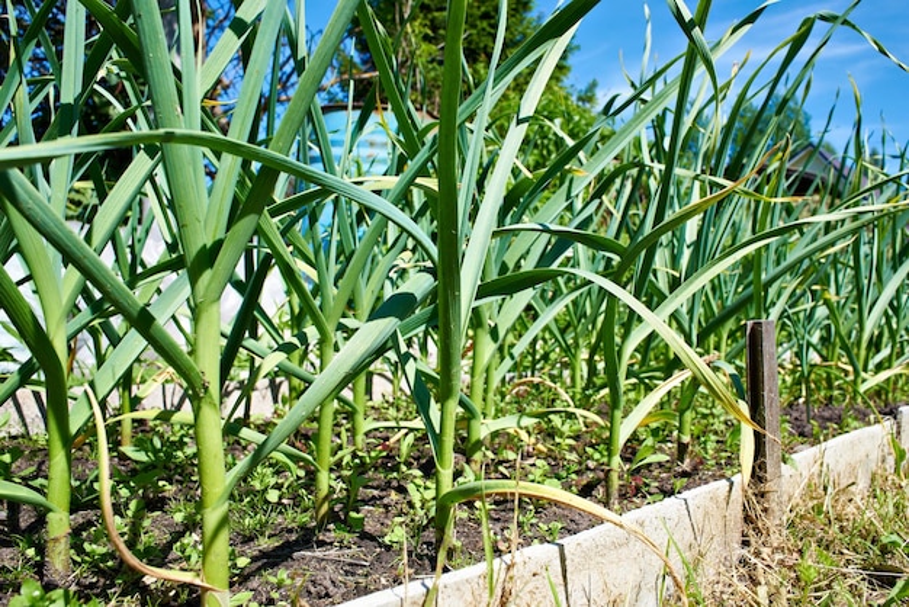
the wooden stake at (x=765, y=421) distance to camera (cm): 149
